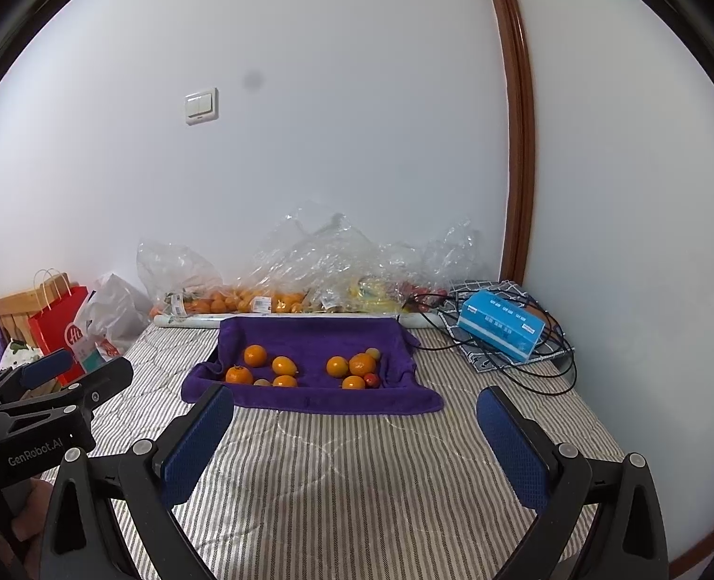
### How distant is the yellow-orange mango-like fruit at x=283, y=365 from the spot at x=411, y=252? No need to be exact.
approx 0.39 m

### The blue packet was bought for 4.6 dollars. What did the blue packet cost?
The blue packet cost 4.6 dollars.

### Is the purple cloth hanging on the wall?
No, it is lying on the striped surface.

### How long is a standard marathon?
About 42.2 kilometres.

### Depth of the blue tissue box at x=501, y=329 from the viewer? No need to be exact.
I'd estimate 0.47 m.

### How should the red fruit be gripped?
Gently, without squeezing hard.

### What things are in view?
Orange, red and greenish fruit on a purple cloth, clear plastic bags, a blue packet, black cables, a red bag, a white bag, a light switch and gripper jaws on a striped surface.

